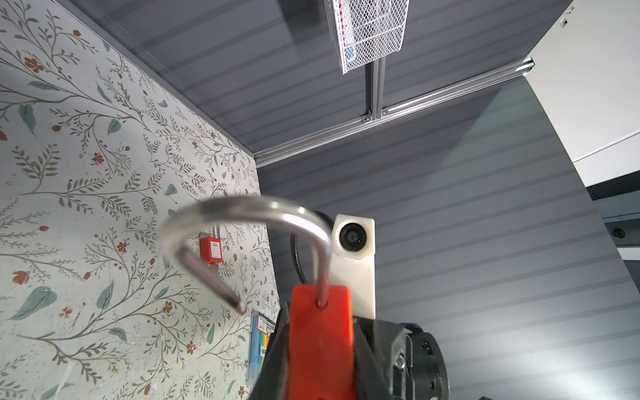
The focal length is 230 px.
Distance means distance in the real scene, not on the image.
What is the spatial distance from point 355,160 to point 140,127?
0.603 m

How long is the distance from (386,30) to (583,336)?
0.835 metres

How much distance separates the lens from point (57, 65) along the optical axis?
0.291 meters

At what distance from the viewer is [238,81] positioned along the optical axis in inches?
22.09

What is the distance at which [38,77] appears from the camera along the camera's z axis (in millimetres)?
268

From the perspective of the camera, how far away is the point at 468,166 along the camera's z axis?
73.7cm

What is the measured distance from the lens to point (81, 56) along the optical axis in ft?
1.061

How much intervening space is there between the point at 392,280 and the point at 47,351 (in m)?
0.702

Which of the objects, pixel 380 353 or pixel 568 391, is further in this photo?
pixel 568 391

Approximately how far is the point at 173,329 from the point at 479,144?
2.914 feet

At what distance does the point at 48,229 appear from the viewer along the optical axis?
0.786ft

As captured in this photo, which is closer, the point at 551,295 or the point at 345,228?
the point at 345,228

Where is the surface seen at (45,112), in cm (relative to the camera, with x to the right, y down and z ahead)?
(-31.2, -9.3, 26.4)

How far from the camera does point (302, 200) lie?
2.737 feet

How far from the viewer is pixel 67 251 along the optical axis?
0.820 feet

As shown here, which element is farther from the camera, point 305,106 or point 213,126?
point 305,106

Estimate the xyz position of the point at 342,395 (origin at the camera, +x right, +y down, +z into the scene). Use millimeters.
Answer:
(7, 53, 68)
